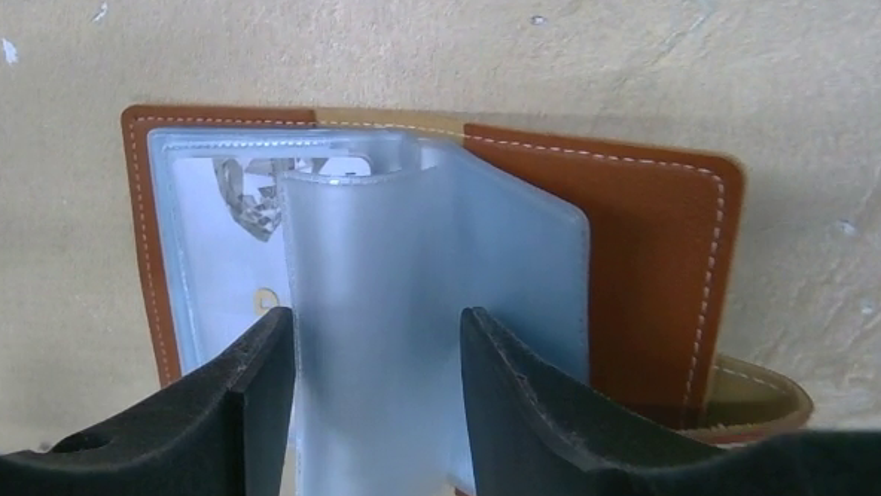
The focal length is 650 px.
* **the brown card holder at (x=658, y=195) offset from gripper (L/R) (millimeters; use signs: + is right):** +55
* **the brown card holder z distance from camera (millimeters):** 126
